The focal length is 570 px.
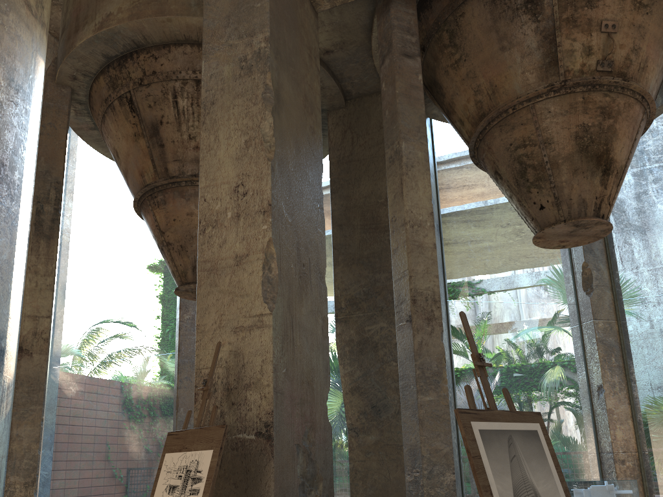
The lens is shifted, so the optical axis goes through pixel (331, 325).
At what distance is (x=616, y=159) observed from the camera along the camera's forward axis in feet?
19.4

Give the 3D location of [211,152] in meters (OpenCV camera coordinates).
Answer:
(-0.94, -1.36, 4.45)

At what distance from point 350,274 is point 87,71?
430cm

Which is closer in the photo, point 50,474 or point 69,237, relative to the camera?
point 50,474

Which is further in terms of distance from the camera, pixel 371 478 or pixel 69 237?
pixel 69 237

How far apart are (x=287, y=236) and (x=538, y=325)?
46687mm

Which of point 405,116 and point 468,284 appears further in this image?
point 468,284

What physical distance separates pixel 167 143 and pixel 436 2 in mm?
3589

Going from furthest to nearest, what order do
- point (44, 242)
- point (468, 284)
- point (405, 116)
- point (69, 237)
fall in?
point (468, 284) → point (69, 237) → point (44, 242) → point (405, 116)

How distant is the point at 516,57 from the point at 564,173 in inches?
50.2

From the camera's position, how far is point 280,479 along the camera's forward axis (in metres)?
3.77

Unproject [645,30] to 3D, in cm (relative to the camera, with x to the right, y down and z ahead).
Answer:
(313, -294, 567)

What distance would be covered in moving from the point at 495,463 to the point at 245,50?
370 centimetres

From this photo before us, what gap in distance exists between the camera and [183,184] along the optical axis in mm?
7281

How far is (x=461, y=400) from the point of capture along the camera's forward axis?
39.0 m

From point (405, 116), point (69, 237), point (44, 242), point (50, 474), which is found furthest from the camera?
point (69, 237)

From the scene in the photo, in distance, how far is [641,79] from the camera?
5804mm

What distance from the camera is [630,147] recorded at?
19.7 ft

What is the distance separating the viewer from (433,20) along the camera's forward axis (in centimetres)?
635

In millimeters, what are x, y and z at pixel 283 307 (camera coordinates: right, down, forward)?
(-351, -133, 4139)

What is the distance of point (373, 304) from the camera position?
7.49 m

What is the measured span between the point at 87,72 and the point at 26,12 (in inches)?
195

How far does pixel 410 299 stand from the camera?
5.11 m
